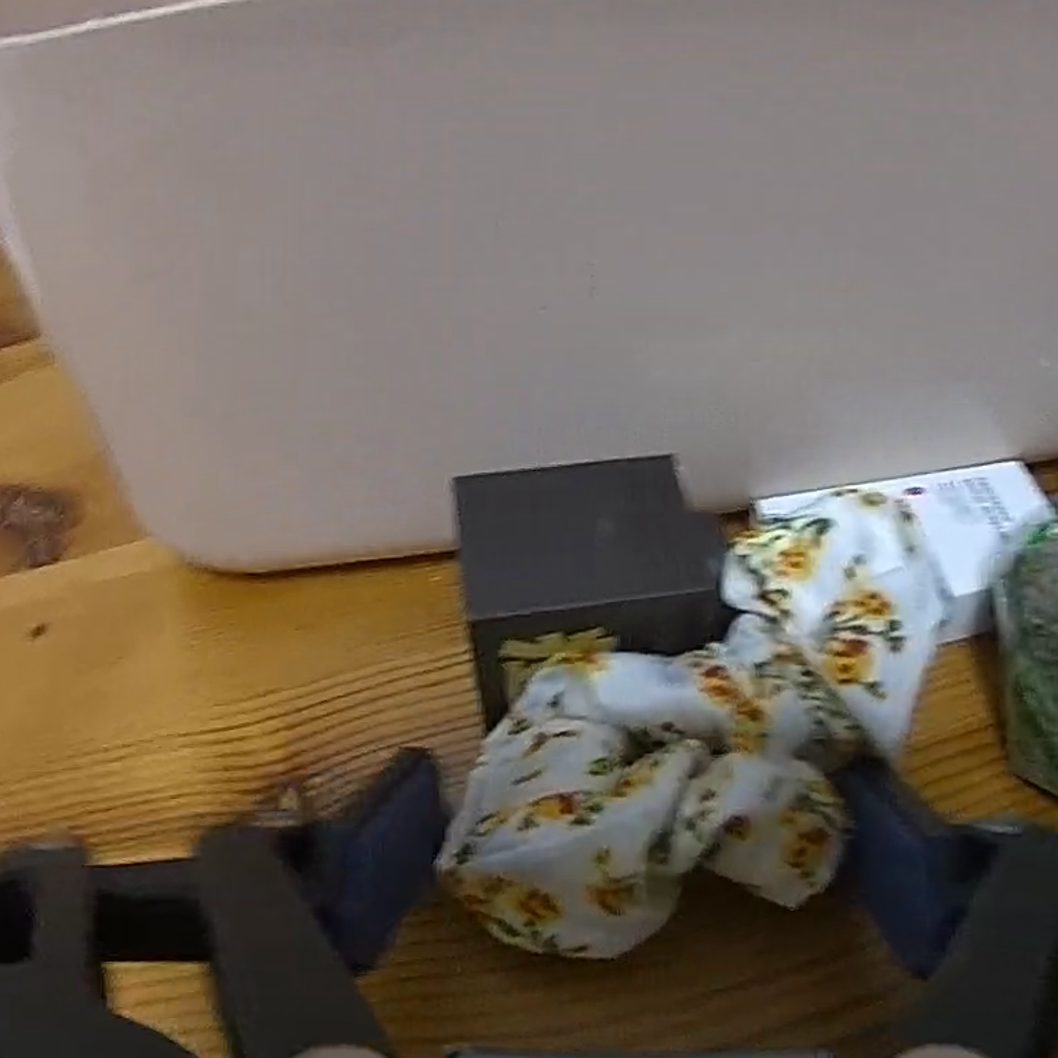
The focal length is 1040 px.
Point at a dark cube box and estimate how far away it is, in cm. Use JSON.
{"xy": [606, 553], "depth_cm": 16.8}
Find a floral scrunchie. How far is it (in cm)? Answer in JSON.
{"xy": [621, 776], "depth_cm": 14.1}
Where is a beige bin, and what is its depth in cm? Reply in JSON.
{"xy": [774, 148], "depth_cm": 14.4}
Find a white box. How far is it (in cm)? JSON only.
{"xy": [981, 515], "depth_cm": 20.0}
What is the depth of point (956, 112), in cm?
14.5
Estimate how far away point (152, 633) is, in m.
0.19
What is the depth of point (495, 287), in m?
0.15
